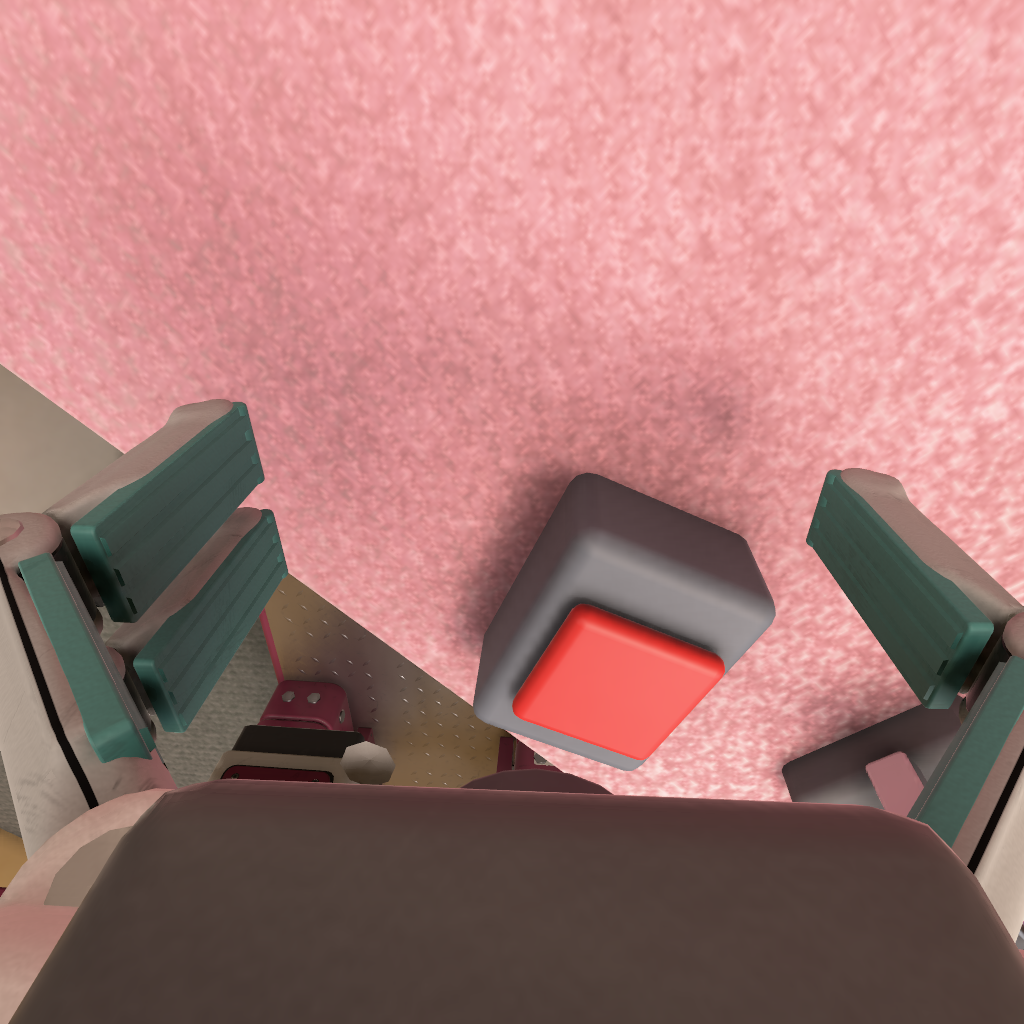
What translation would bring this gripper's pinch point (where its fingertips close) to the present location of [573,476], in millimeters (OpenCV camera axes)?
(12, -7, 42)

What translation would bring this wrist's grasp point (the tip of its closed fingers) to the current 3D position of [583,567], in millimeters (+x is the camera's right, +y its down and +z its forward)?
(12, 17, 17)

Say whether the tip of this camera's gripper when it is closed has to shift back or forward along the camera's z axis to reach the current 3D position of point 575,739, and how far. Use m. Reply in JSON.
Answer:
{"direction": "forward", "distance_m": 0.052}

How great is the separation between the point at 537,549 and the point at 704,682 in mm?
60

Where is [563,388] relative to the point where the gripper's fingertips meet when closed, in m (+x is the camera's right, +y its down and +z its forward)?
(0.008, -0.030, 0.028)

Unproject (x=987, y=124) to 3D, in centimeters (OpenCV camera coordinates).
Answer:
(9.9, -8.0, 12.4)

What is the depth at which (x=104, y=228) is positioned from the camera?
148 millimetres

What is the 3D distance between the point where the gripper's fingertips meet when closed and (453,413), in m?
0.048

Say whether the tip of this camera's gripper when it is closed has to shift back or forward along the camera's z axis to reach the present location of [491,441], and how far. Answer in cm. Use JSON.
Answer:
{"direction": "forward", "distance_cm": 3.8}

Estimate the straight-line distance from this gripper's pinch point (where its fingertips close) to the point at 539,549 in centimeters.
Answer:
4.9

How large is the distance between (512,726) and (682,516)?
0.082m

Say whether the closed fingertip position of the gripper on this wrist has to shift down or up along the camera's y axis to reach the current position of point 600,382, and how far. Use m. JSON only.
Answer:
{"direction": "up", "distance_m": 0.032}

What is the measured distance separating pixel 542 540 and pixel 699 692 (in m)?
0.061

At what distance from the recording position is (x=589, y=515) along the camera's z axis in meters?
0.154

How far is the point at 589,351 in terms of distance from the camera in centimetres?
15.5

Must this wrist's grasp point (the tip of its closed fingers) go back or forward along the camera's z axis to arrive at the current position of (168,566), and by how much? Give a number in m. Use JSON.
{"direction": "back", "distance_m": 0.034}

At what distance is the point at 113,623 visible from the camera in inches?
51.33

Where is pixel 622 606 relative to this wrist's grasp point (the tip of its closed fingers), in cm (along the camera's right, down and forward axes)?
(2.3, 2.8, 2.3)

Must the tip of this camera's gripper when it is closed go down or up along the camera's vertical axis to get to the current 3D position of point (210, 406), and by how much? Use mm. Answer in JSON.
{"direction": "up", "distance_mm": 18}

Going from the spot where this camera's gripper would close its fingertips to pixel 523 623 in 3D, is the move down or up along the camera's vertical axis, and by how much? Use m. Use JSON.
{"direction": "down", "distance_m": 0.034}
